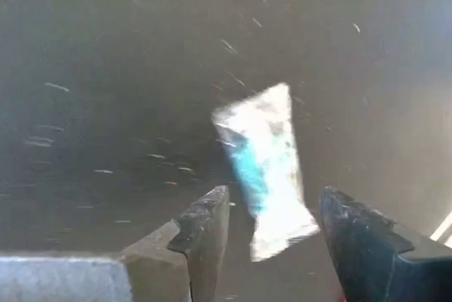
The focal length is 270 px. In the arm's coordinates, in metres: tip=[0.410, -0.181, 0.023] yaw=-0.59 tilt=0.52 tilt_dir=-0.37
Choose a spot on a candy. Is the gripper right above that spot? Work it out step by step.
Candy: at (264, 159)
Going straight down, the gripper lands at: (250, 182)
Error right in the picture ≈ 0.006 m
Error up in the picture ≈ 0.011 m
Picture right, in the arm's axes = (cos(yaw), sin(yaw)) = (cos(-0.59), sin(-0.59)) = (0.831, -0.556)
Picture up, in the arm's axes = (-sin(yaw), cos(yaw)) = (0.556, 0.831)
Move = error right * picture right + error up * picture up = 0.006 * (0.831, -0.556) + 0.011 * (0.556, 0.831) = (0.011, 0.006) m
Target = tip + move = (0.410, -0.181) + (0.011, 0.006) = (0.421, -0.175) m
Distance to move = sqrt(0.011^2 + 0.006^2) = 0.013 m
Lined up (within 0.02 m)? 0.013 < 0.02, so yes
